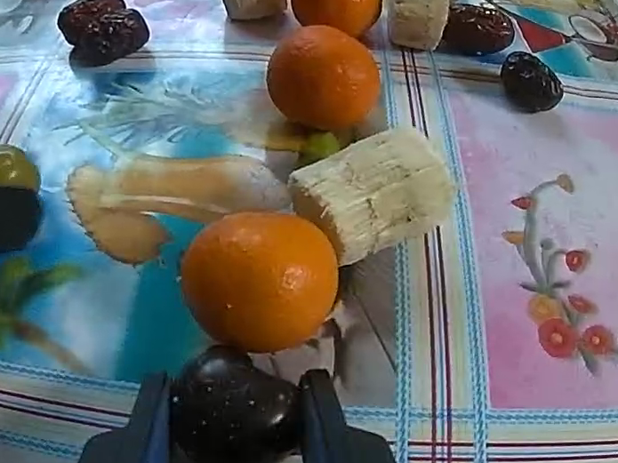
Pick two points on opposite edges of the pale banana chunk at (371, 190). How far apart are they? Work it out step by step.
True span ≈ 2.7 cm
Opposite edges: (350, 145), (396, 243)
Span in pixels = √((396 - 350)² + (243 - 145)²) = 108 px
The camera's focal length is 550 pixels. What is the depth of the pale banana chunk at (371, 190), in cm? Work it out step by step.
Distance from the camera = focal length × true span / span in pixels = 550 × 2.7 / 108 = 13.8 cm
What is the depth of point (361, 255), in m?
0.132
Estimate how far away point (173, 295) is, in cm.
14.3
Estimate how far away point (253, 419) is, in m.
0.105
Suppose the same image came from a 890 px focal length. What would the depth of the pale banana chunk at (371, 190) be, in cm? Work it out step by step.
Distance from the camera = focal length × true span / span in pixels = 890 × 2.7 / 108 = 22.2 cm
